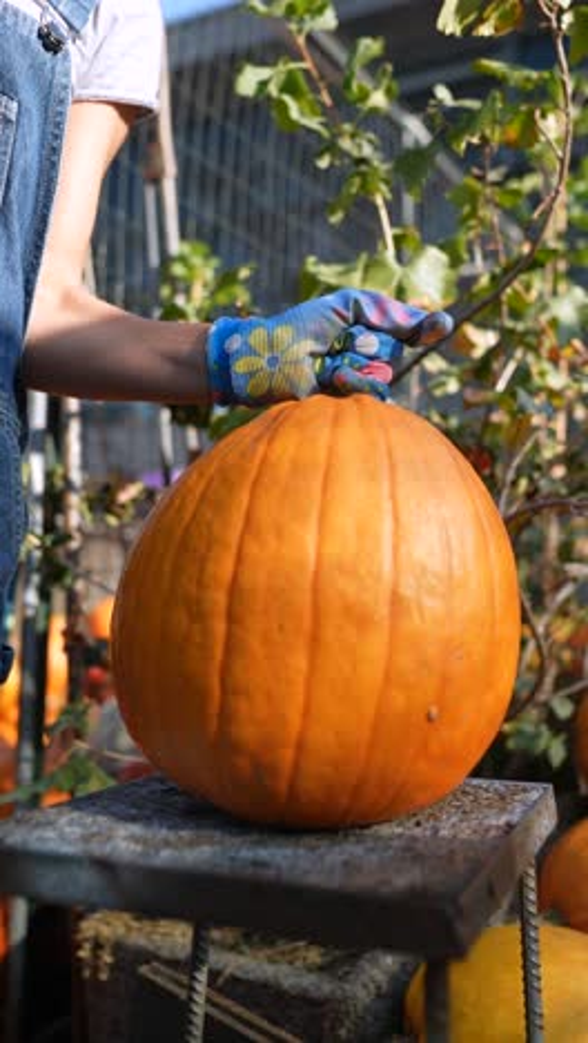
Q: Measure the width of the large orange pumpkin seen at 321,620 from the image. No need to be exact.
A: The estimated width of the large orange pumpkin seen at 321,620 is 0.3 meters.
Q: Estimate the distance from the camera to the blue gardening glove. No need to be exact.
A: The distance between the lens and the blue gardening glove is 1.5 meters.
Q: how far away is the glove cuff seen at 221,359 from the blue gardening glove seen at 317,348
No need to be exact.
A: A string stretched from the blue gardening glove seen at 317,348 to the glove cuff seen at 221,359 would measure 0.1 meters.
